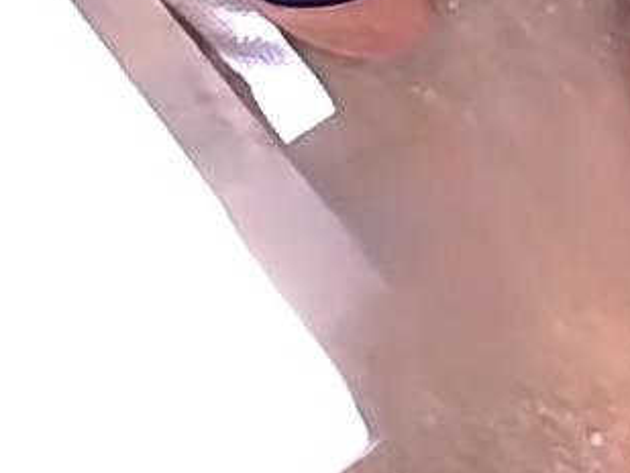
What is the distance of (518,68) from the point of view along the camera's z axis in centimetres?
76.5

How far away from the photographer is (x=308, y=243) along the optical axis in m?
0.736

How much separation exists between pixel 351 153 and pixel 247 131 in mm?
74

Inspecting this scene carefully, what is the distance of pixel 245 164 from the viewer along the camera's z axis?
72.4 centimetres

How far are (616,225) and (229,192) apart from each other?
24.8 centimetres

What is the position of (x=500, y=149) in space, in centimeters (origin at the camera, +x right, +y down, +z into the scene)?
(11.9, -5.6, 75.0)

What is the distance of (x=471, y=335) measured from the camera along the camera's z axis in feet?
2.435

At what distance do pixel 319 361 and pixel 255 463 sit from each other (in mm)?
37

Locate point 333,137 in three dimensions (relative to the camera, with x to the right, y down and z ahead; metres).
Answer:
(0.012, -0.065, 0.774)

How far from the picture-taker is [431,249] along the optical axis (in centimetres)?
74.7

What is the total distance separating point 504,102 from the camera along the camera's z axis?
755 millimetres

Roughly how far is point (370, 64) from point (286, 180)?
0.345ft

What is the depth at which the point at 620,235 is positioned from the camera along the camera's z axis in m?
0.748

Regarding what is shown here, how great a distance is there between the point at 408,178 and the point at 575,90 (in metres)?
0.126

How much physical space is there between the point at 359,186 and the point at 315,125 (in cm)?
5.6

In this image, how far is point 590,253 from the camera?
74.8 centimetres

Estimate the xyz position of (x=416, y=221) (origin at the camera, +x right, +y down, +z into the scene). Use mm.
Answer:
(65, -10, 748)

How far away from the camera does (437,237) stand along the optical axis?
2.454ft
